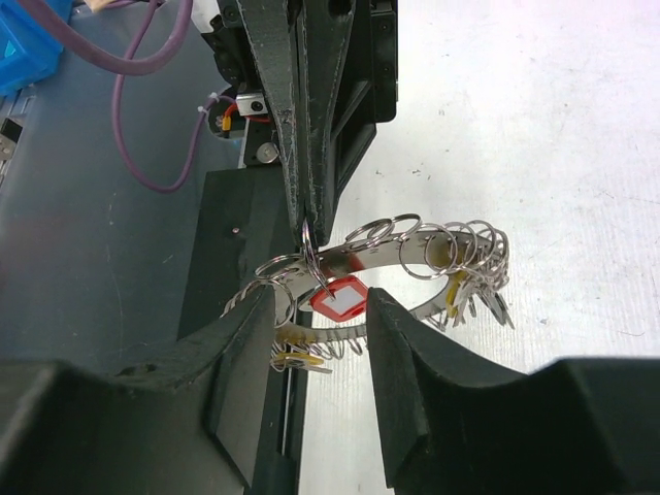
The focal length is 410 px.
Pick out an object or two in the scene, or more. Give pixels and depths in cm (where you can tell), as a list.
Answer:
- keyring [413, 248]
- red-headed key [340, 301]: 17.4 cm
- thin wire ring [309, 248]

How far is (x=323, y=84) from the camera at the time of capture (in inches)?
5.52

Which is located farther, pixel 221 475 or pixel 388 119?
pixel 388 119

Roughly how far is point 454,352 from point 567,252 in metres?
0.359

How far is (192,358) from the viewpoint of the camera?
3.25 inches

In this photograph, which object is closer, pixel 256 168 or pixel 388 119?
pixel 388 119

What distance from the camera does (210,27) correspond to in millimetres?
396

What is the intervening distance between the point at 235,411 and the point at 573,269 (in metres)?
0.386

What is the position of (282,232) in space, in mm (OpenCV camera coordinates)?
(-53, -16, 474)

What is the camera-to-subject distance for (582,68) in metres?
0.449

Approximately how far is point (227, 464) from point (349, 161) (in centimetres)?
13.1

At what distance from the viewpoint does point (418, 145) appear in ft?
1.537

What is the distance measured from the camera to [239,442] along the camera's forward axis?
0.089m

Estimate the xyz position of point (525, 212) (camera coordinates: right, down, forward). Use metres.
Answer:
(0.200, -0.034, 0.408)

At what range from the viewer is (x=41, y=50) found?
26.05 inches

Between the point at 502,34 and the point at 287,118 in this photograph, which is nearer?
the point at 287,118

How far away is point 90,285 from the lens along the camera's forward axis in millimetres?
519

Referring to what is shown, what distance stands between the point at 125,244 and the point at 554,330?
1.649 feet
